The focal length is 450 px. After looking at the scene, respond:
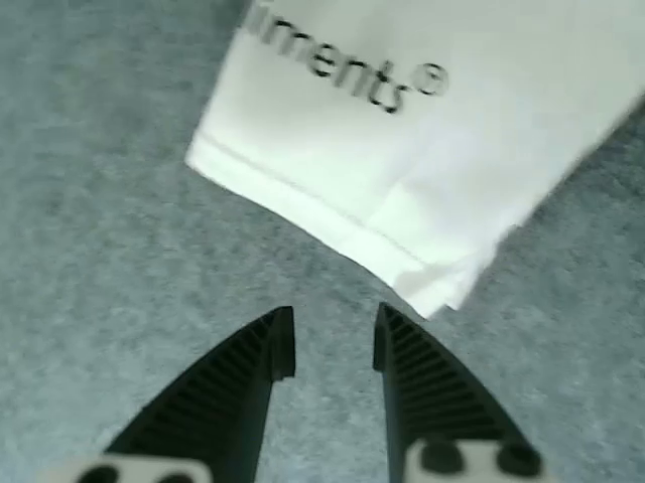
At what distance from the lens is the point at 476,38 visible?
0.599ft

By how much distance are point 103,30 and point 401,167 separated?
0.510 feet

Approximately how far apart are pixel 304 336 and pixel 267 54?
0.467 feet

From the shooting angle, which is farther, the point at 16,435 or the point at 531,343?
the point at 16,435

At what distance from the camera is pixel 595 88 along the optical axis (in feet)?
0.585

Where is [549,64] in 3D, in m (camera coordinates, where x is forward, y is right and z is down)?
(0.180, 0.090, -0.070)

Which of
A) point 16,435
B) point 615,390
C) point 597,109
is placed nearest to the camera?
point 597,109

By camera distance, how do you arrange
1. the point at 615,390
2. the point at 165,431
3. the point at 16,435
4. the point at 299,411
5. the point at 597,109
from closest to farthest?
1. the point at 165,431
2. the point at 597,109
3. the point at 615,390
4. the point at 299,411
5. the point at 16,435

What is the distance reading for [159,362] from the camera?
27.7cm

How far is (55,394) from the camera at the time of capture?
0.311m

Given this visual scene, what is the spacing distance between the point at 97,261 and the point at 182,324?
0.062 m

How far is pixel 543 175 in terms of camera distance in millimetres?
193

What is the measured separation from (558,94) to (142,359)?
10.31 inches

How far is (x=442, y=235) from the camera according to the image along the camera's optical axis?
0.211 m

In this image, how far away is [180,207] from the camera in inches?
9.40

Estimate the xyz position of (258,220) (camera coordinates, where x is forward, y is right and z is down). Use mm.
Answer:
(230, -32, -11)

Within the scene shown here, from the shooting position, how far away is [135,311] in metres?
0.269

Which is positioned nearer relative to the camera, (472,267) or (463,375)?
(463,375)

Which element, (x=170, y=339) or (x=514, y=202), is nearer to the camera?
(x=514, y=202)

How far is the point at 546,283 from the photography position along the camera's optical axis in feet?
0.677

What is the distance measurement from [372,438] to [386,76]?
191mm

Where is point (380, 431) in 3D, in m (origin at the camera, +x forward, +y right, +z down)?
(0.253, 0.033, 0.105)

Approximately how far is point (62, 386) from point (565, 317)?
307mm
